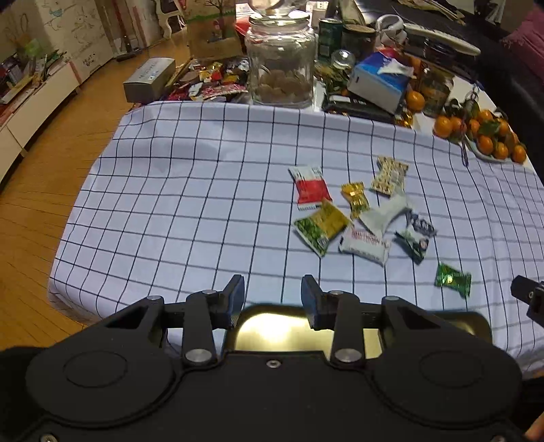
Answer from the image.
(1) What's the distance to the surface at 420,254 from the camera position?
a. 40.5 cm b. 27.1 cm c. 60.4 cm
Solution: b
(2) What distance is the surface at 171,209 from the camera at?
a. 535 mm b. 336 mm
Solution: b
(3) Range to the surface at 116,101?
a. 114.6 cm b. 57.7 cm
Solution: a
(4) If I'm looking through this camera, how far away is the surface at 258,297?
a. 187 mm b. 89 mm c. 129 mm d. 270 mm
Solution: d
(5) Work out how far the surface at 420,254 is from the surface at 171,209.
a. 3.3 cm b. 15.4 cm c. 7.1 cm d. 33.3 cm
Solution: d
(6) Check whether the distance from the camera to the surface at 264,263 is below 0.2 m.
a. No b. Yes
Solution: a
